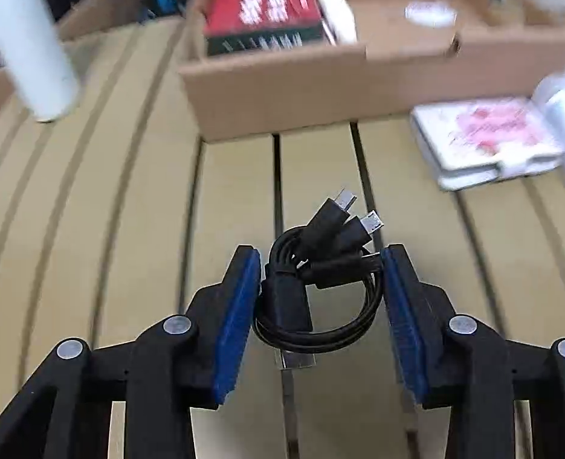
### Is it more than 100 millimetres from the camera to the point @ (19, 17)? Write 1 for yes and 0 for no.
1

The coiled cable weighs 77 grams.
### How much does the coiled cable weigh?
77 grams.

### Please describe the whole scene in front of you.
My two gripper fingers are on either side of a bundled black cable with metal-tipped connectors. The surface below is tan with dark lines running across it. Further back there is an open cardboard box with things inside, a white and pink item to the right, and a white cylindrical object at the upper left.

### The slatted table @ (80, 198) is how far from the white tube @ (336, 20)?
The actual distance between the white tube @ (336, 20) and the slatted table @ (80, 198) is close to 278 millimetres.

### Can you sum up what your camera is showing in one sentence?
A coiled black cable sits between my two blue-padded gripper fingers on a tan surface with dark lines, with a cardboard box and other items behind it.

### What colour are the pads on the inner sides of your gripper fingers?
They are blue.

